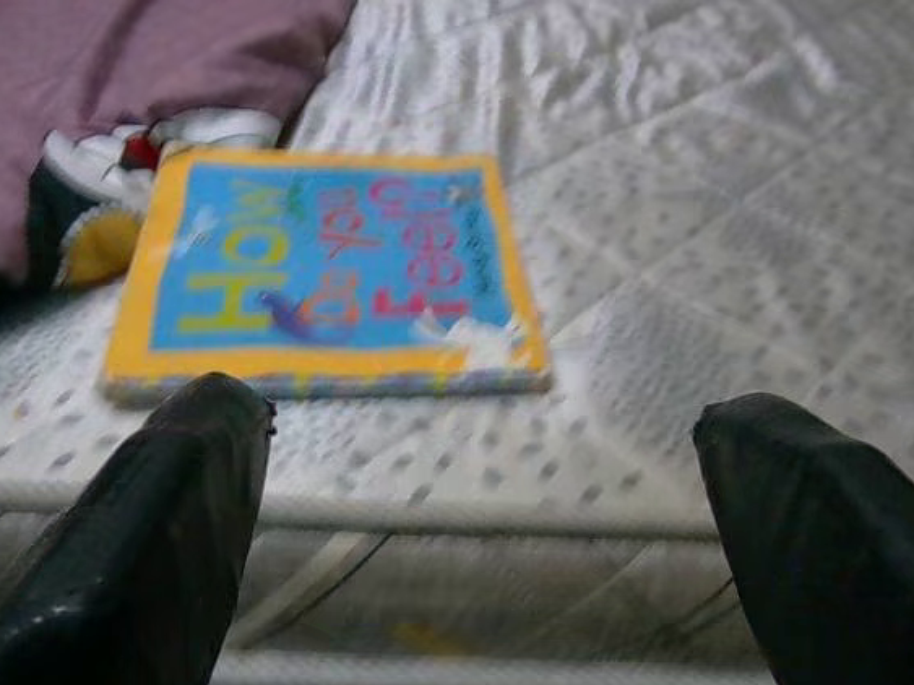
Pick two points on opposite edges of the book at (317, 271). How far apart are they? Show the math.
Physical size ≈ 19.0 cm
Opposite edges: (125, 279), (522, 264)
Size in pixels = √((522 − 125)² + (279 − 264)²) = 397 px
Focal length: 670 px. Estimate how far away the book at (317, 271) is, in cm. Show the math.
Depth = focal length × physical size ÷ size in pixels = 670 × 19.0 ÷ 397 = 32.1 cm
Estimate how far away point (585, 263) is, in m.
0.346
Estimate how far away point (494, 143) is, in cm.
42.6
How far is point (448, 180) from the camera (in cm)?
37.8
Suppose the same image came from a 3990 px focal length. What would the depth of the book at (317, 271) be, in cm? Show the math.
Depth = focal length × physical size ÷ size in pixels = 3990 × 19.0 ÷ 397 = 191.0 cm
